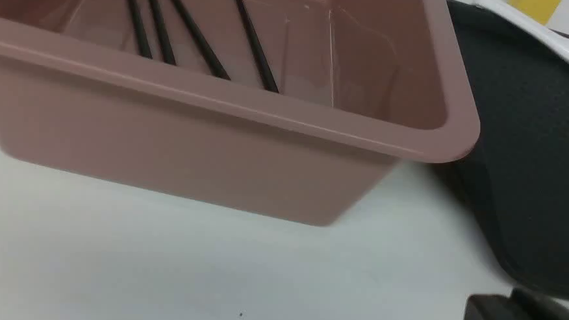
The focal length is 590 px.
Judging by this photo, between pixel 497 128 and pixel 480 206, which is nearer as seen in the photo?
pixel 480 206

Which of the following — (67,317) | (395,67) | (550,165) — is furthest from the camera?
(550,165)

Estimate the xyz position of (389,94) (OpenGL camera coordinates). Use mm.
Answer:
(50, 31, -281)

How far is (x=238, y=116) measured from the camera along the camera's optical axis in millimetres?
191

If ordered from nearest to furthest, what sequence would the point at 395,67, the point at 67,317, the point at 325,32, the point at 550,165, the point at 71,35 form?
the point at 67,317, the point at 395,67, the point at 71,35, the point at 550,165, the point at 325,32

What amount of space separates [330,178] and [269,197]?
0.105ft

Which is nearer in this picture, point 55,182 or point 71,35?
point 55,182

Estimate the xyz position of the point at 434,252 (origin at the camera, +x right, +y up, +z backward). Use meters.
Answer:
(0.071, -0.044, -0.278)

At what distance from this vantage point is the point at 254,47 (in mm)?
360

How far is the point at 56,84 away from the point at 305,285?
0.122 metres

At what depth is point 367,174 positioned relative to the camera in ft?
0.741

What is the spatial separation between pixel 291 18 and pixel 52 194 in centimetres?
22.2

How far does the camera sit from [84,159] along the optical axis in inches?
9.34

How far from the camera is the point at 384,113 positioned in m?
0.276

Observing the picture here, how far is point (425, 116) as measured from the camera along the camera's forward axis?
0.236 m

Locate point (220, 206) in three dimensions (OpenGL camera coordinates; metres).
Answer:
(-0.028, -0.021, -0.258)

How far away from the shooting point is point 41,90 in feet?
0.661

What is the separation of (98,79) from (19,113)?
0.052 meters

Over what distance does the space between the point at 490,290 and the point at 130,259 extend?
162 millimetres

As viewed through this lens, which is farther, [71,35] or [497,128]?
[497,128]

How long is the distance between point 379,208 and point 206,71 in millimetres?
124

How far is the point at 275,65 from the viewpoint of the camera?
1.164 ft

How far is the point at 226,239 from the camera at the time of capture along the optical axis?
24.6 cm
